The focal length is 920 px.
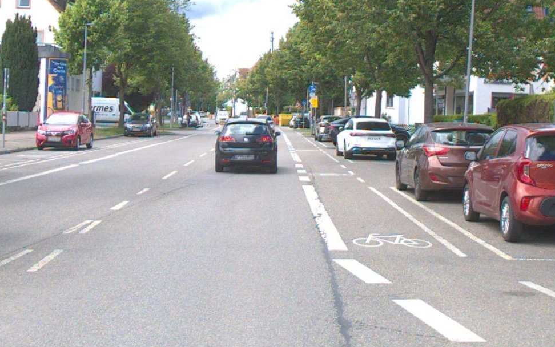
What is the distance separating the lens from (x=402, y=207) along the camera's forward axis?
16.6 meters

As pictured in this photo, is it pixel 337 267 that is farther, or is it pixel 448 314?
pixel 337 267

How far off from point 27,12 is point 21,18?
1.73 feet

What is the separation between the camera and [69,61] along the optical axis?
53180 mm

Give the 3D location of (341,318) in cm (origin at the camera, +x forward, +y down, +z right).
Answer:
(733, 108, 49)

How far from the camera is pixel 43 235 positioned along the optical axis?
39.5 ft

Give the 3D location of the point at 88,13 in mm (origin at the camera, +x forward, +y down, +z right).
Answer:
(53301, -8932, -11129)

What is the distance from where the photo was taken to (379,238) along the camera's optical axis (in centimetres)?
1222

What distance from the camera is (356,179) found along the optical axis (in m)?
23.9

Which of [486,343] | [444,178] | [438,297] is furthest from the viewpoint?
[444,178]

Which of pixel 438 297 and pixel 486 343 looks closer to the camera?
pixel 486 343

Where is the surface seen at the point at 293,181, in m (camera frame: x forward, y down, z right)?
(22.26, 0.18, 0.37)

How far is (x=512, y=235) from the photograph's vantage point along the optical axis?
12.1 metres

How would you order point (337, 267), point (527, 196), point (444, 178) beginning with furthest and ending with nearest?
1. point (444, 178)
2. point (527, 196)
3. point (337, 267)

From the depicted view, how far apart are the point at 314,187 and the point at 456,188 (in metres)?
4.08

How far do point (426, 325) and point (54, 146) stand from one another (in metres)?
31.6

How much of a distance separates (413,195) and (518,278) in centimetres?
972

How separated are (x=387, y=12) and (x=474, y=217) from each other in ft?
57.9

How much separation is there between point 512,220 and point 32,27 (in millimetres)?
47217

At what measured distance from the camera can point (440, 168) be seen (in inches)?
683

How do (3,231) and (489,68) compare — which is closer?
(3,231)

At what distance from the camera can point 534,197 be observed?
38.8 ft

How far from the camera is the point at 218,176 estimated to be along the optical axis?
78.2 ft
